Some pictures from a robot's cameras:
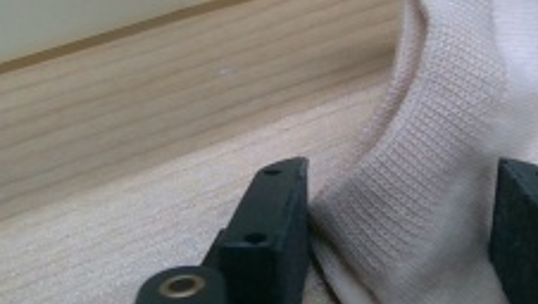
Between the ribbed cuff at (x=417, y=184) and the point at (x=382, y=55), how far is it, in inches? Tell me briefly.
About 2.4in.
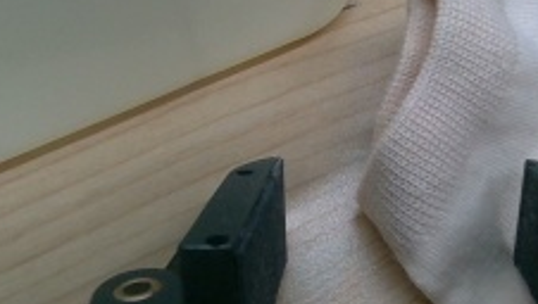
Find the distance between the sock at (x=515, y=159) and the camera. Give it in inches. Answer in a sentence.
It's roughly 3.7in from the lens.
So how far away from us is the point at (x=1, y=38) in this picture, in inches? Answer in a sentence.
The point at (x=1, y=38) sits about 3.8in away.
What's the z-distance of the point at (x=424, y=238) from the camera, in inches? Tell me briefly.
Somewhere near 3.4in.
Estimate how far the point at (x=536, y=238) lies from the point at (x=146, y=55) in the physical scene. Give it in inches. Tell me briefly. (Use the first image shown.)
Roughly 4.3in in a straight line.
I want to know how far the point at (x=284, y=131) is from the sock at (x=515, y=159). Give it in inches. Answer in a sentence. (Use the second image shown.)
The distance is about 2.2in.
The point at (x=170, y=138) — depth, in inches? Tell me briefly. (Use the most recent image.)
Depth: 5.0in.
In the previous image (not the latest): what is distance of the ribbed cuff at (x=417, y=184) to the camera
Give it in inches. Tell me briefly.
3.3in.
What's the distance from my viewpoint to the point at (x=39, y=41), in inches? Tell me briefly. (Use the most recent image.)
Around 3.9in.
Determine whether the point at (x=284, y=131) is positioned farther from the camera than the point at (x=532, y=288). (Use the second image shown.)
Yes
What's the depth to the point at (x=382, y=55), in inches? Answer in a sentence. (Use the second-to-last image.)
Its depth is about 5.4in.
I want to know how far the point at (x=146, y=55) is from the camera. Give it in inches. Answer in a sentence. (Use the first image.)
I'd say 5.7in.
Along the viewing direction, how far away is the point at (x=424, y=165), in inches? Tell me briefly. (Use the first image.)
3.3in or so.
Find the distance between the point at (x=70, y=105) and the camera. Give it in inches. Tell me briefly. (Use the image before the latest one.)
5.4in.
